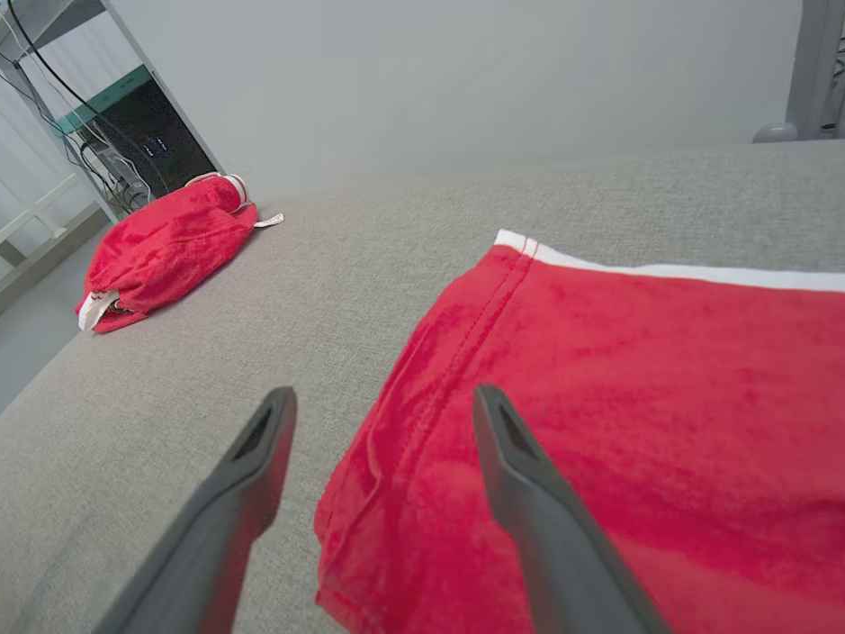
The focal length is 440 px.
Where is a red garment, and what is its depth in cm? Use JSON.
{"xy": [181, 237], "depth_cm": 39.2}
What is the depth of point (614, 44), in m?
0.463
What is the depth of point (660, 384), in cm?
15.2
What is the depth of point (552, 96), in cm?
53.4
